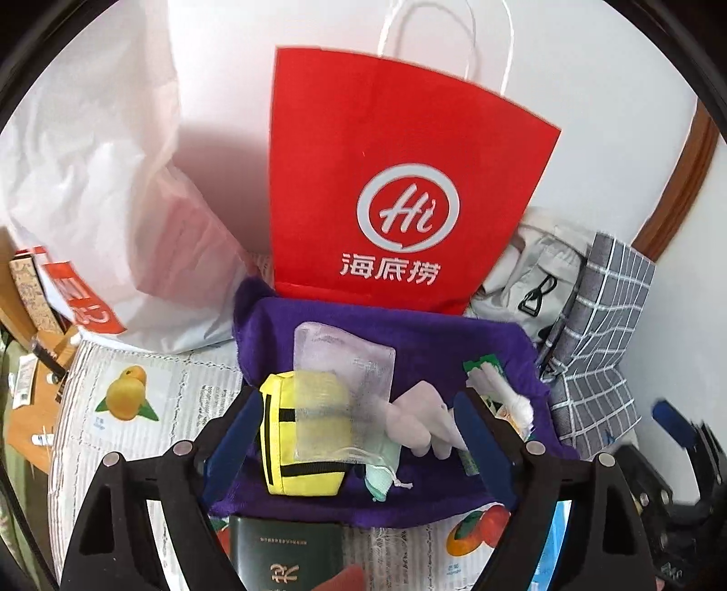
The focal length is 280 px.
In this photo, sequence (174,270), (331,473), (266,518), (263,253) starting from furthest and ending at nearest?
(263,253) → (331,473) → (174,270) → (266,518)

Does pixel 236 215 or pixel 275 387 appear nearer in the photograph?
pixel 275 387

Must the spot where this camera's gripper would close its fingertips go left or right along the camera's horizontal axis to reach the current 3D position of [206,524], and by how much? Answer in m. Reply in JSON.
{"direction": "left", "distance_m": 0.037}

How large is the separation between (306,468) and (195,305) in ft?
0.54

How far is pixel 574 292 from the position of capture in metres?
0.28

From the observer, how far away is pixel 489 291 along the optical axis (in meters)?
0.32

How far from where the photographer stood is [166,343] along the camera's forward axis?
22.3 cm

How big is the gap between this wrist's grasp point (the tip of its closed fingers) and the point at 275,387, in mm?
90

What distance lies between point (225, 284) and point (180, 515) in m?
0.23

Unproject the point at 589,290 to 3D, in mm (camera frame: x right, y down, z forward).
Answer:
(267, -29, 241)

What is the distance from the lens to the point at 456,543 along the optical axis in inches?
7.48

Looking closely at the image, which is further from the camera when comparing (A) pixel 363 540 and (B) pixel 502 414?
(B) pixel 502 414

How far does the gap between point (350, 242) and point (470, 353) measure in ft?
0.66

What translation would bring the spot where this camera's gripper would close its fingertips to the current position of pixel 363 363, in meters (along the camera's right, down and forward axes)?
(0.004, 0.005, 0.100)

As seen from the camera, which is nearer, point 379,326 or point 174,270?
point 174,270

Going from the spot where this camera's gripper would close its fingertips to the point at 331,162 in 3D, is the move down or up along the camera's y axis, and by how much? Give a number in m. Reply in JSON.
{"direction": "up", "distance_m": 0.145}

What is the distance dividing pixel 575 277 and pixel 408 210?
0.802 ft

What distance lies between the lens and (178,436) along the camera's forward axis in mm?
207

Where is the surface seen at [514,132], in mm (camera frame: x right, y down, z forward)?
(119, -141, 156)

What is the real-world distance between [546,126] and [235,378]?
367 millimetres

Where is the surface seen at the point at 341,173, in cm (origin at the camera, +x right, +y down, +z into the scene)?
(-1.2, -10.4, 18.6)

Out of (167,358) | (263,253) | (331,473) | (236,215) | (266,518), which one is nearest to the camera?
(266,518)

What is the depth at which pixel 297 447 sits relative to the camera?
193mm

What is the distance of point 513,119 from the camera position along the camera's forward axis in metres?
0.15

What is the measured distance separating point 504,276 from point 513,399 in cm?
14.9

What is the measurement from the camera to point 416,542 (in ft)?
0.62

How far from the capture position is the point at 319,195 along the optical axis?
0.20 m
